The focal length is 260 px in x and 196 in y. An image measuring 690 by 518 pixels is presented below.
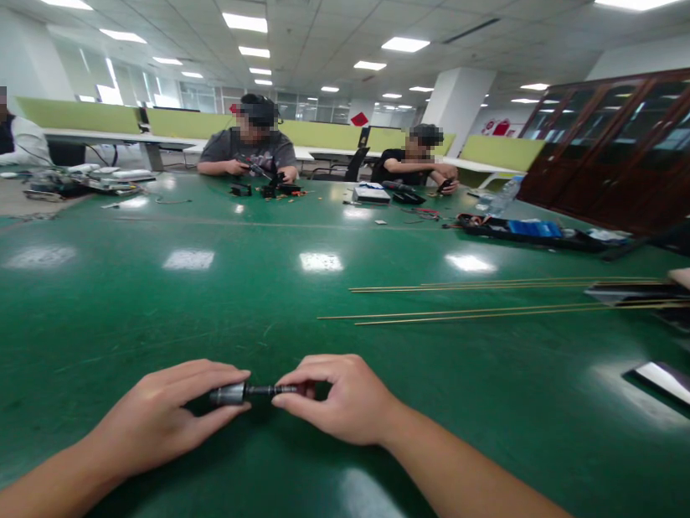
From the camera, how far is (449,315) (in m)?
0.52

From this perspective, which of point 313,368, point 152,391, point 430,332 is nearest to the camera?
point 152,391

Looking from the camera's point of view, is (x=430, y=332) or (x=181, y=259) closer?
(x=430, y=332)

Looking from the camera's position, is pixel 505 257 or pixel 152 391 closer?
pixel 152 391

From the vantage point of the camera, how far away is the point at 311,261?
634 millimetres

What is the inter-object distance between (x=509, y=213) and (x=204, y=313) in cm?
128.2

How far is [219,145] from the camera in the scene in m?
1.31

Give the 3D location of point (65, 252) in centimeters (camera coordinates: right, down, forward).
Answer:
(-64.7, -2.0, 51.5)

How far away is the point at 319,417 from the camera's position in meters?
0.25

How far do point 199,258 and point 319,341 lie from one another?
371mm

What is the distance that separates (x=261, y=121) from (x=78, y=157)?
7.797 ft

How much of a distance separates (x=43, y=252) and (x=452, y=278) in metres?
0.96

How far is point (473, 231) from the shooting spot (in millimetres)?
986

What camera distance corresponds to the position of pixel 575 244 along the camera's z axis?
96.4 cm

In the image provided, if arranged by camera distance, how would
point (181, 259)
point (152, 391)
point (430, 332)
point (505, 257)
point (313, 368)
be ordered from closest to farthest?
point (152, 391) < point (313, 368) < point (430, 332) < point (181, 259) < point (505, 257)

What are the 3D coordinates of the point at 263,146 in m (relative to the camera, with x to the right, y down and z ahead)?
(-0.480, -0.882, 1.421)

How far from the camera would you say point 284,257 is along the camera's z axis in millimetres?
636

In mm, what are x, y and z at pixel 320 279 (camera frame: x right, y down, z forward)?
(-56, 56, 568)

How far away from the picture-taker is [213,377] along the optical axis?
9.38 inches

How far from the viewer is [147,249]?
22.45 inches

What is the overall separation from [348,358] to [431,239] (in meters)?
0.69

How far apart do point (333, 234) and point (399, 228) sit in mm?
250

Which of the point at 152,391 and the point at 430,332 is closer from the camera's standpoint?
the point at 152,391
